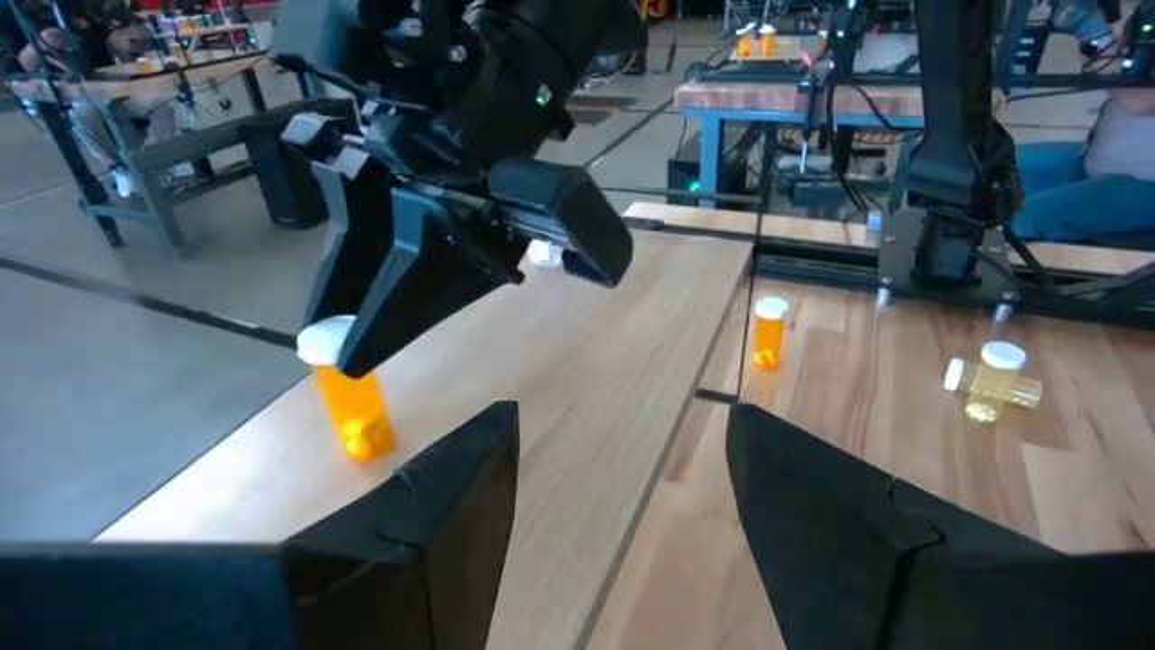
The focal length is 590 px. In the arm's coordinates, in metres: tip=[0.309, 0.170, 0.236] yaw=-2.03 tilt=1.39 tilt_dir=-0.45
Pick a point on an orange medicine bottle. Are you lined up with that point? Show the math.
Orange medicine bottle: pixel (354, 401)
Spot straight below the gripper: below the picture
Gap right in the picture ≈ -0.115 m
Gap up in the picture ≈ 0.119 m
Picture right, in the arm's axes = (cos(yaw), sin(yaw)) = (cos(-2.03), sin(-2.03)) = (-0.443, -0.896)
Picture up, in the arm's axes = (-sin(yaw), cos(yaw)) = (0.896, -0.443)
Move = gap right × picture right + gap up × picture up = -0.115 × (-0.443, -0.896) + 0.119 × (0.896, -0.443) = (0.158, 0.050) m
Goal = tip + move = (0.309, 0.170) + (0.158, 0.050) = (0.467, 0.220) m
Distance to move = √(0.158² + 0.050²) = 0.166 m
Lined up (within 0.02 m)? 0.166 ≥ 0.02, so no
